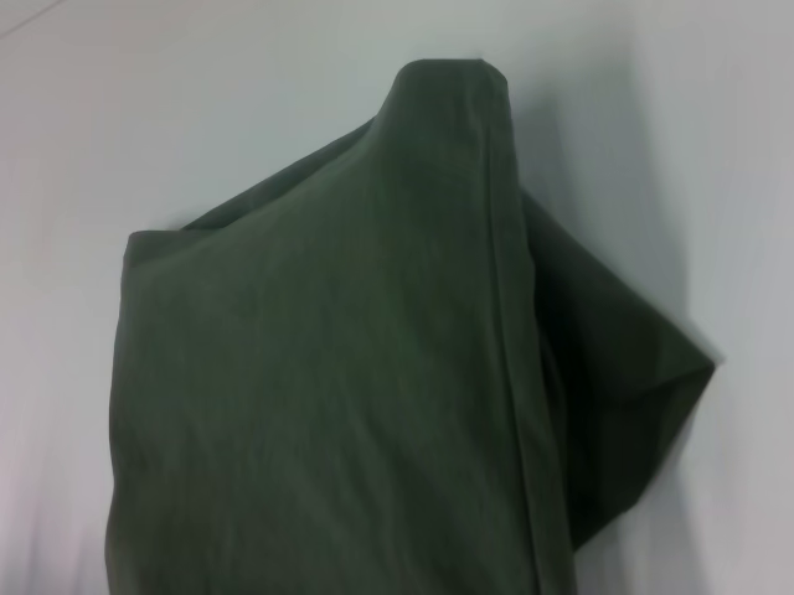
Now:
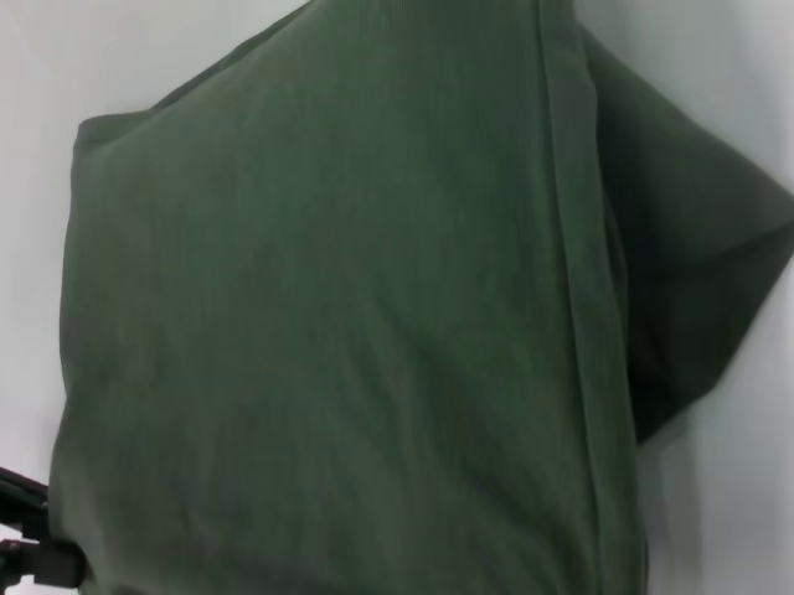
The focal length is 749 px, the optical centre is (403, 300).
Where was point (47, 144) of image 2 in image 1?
[92, 276]
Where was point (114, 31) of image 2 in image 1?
[149, 177]
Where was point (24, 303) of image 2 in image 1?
[72, 420]
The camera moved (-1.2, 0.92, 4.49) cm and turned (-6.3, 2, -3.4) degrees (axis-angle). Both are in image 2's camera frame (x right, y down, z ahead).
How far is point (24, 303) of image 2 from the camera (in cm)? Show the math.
Match in image 1: (72, 420)
Lens distortion: small
Without the rotation = (72, 420) rotated by (6.3, -2, 3.4) degrees = (40, 317)
Disparity in x = 40 - 24 = 16 px
Pixels from centre = 40 - 403 = -363 px
Depth = (focal length * move right - pixels from centre * move ahead) / disparity = (749 * (-1.2) - (-363) * 4.49) / 16 = (-898.8 - (-1629.87)) / 16 = 731.07 / 16 = 45.7 cm
